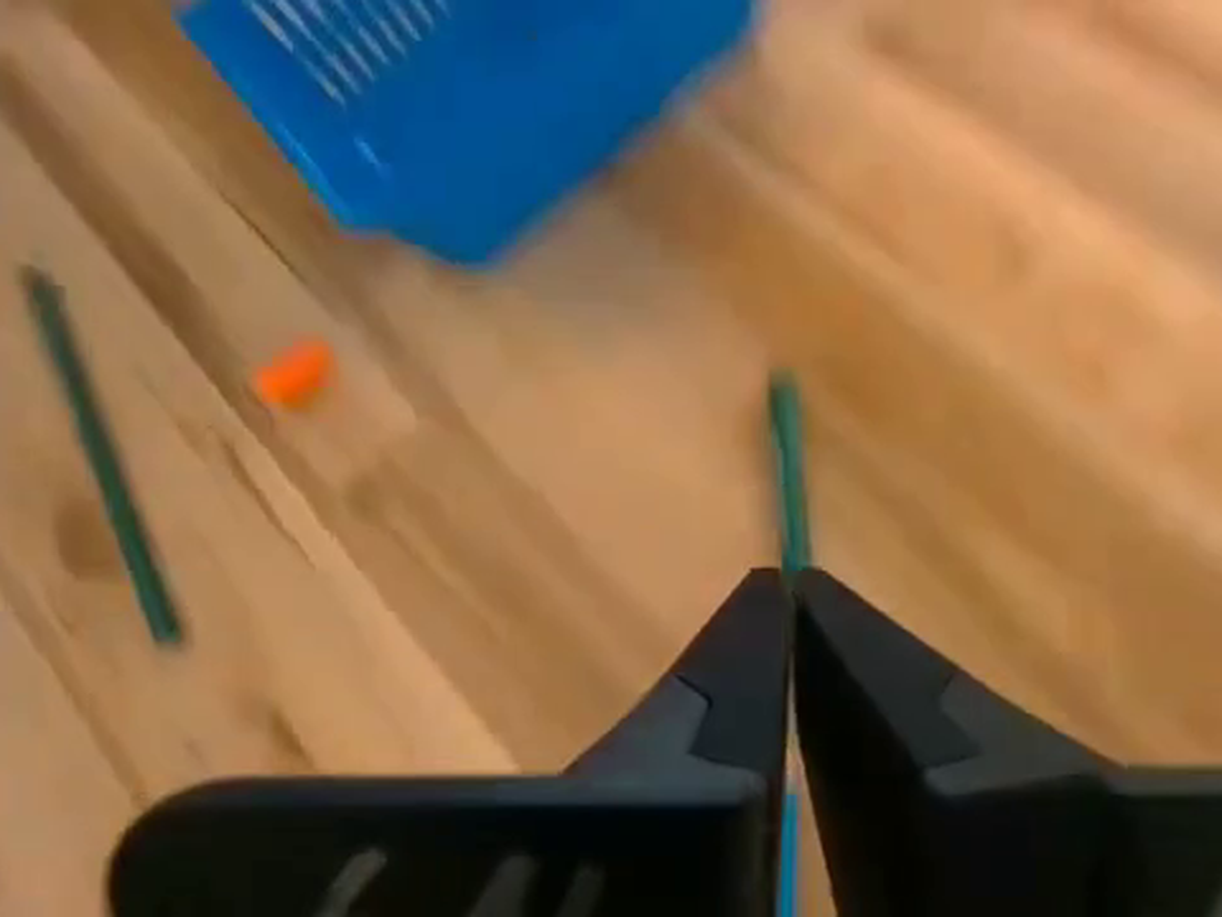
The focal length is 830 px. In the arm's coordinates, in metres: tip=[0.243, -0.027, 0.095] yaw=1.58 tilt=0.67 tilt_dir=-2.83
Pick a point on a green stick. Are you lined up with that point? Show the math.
Green stick: at (42, 289)
Going straight down, the gripper lands at: (855, 647)
Gap right in the image: about -0.282 m
Gap up in the image: about 0.129 m
Image right, in the arm's axes = (cos(yaw), sin(yaw)) = (cos(1.58), sin(1.58)) = (-0.009, 1.000)
Image up, in the arm's axes = (-sin(yaw), cos(yaw)) = (-1.000, -0.009)
Move = gap right * image right + gap up * image up = -0.282 * (-0.009, 1.000) + 0.129 * (-1.000, -0.009) = (-0.126, -0.283) m
Goal = tip + move = (0.243, -0.027) + (-0.126, -0.283) = (0.117, -0.310) m
Length of the move = sqrt((-0.126)^2 + (-0.283)^2) = 0.310 m
Lined up (within 0.02 m)? 0.310 >= 0.02, so no
